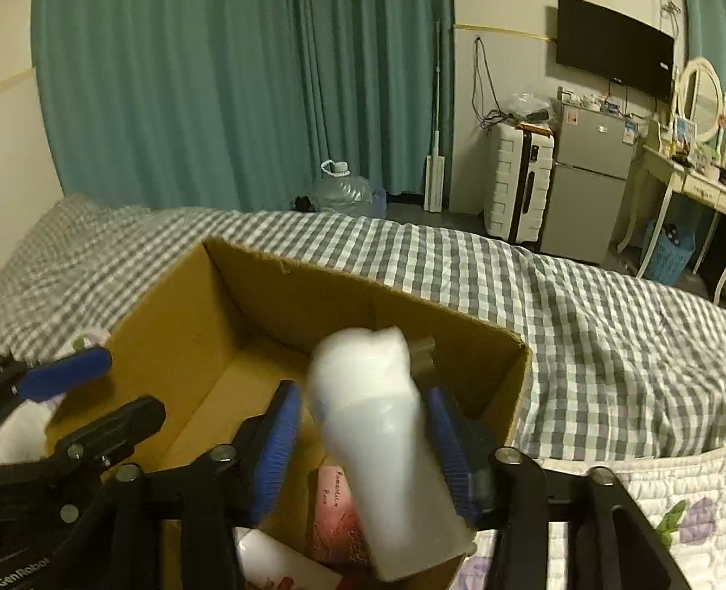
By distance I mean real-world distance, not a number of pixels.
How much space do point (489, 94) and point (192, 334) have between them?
1895mm

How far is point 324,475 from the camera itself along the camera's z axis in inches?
7.81

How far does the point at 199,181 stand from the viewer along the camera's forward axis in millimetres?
1220

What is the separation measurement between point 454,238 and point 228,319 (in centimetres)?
26.0

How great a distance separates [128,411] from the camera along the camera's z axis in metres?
0.103

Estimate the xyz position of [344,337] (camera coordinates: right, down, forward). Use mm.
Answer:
(-7, 16, 128)

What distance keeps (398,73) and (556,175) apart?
3.482 ft

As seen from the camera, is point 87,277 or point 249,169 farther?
point 249,169

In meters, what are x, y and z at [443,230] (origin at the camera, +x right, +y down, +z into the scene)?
(0.096, -0.078, 0.389)

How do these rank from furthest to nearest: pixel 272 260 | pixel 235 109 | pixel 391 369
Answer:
pixel 235 109, pixel 272 260, pixel 391 369

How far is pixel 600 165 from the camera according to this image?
3.901ft

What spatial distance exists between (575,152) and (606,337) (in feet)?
4.597

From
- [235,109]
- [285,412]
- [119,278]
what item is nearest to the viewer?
[285,412]

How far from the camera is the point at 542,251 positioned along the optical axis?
1554 mm

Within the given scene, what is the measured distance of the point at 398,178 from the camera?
6.745 ft

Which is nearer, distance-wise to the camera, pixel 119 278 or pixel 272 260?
pixel 272 260

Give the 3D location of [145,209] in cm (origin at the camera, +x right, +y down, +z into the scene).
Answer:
(-46.3, -18.4, 58.6)

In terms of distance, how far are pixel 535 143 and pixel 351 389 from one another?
5.020 ft

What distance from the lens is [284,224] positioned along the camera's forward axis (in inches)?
16.76

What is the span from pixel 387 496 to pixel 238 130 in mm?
1626

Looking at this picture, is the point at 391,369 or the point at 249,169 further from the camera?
the point at 249,169

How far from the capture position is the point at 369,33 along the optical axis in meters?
1.511

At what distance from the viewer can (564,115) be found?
1.127 m
